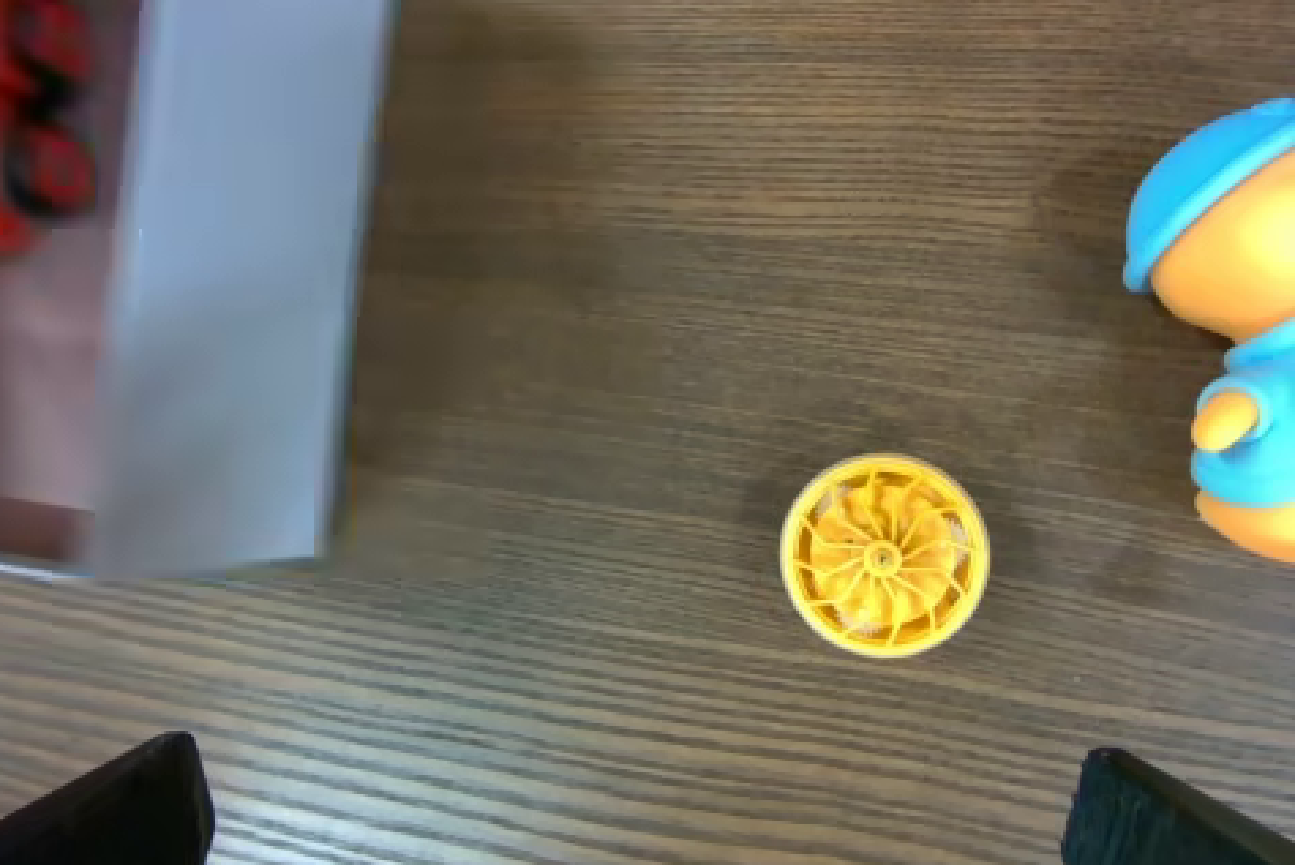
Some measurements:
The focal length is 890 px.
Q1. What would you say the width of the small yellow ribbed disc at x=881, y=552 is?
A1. about 5.1 centimetres

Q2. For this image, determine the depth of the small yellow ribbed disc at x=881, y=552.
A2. about 22.1 centimetres

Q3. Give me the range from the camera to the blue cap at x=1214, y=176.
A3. about 19.2 centimetres

